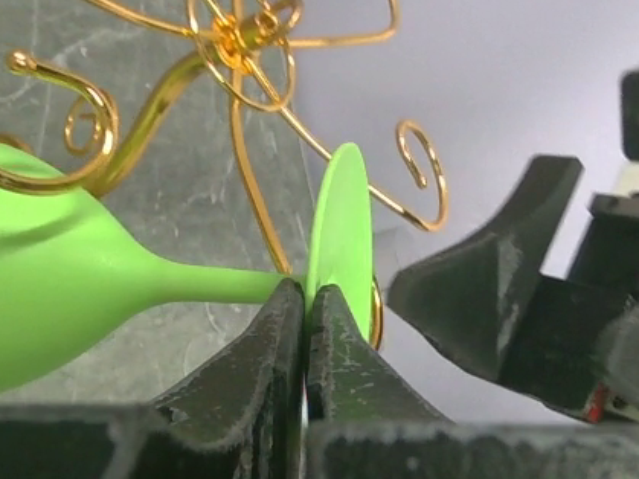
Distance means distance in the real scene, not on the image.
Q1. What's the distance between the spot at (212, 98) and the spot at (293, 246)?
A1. approx. 202 mm

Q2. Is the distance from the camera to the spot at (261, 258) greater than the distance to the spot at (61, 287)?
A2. yes

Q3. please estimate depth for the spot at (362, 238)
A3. approx. 179 mm

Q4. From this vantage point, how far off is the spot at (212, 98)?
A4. approx. 756 mm

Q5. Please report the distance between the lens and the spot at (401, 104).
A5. approx. 874 mm

